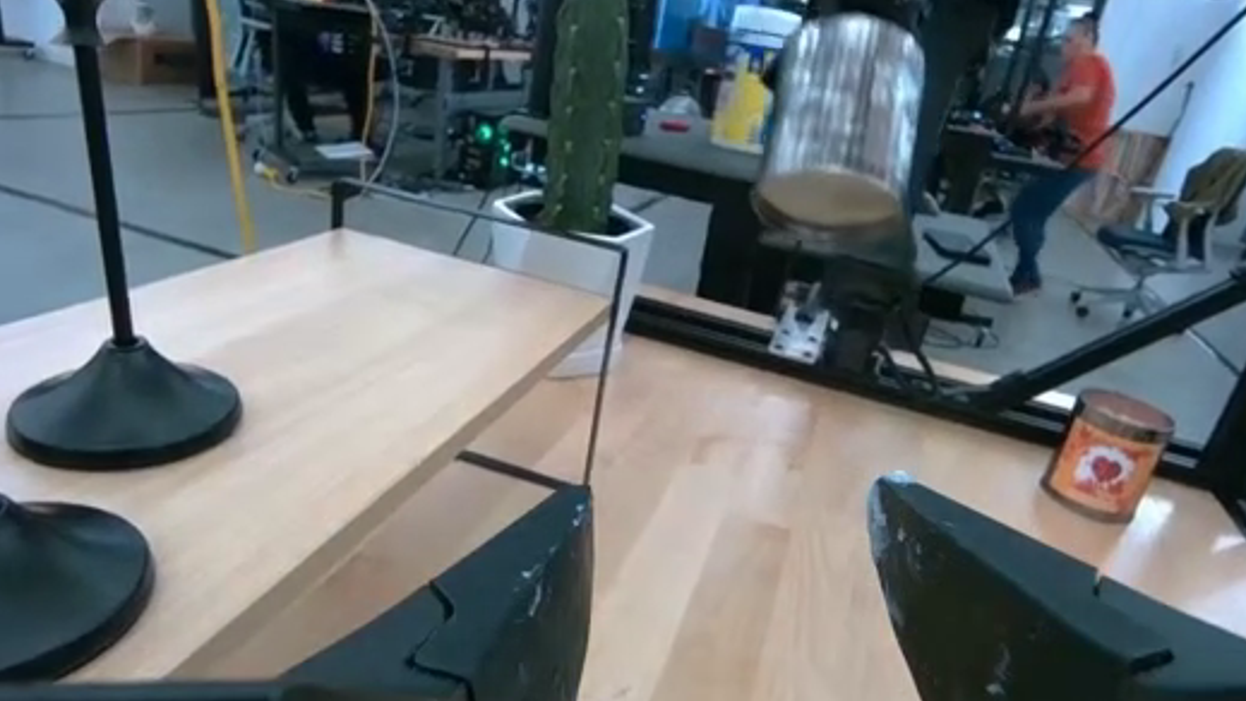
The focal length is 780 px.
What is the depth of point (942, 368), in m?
0.891
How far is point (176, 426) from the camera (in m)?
0.261
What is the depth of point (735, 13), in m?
1.221
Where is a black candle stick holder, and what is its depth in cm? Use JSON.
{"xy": [138, 411], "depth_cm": 25.8}
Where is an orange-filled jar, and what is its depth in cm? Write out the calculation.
Pixel: (1119, 433)
Endpoints: (1080, 513), (1133, 400)
Apparent span = sqrt((1133 - 1080)^2 + (513 - 400)^2) = 125 px
True span ≈ 10.5 cm
Distance = focal length * true span / apparent span = 780 * 10.5 / 125 = 65.5 cm
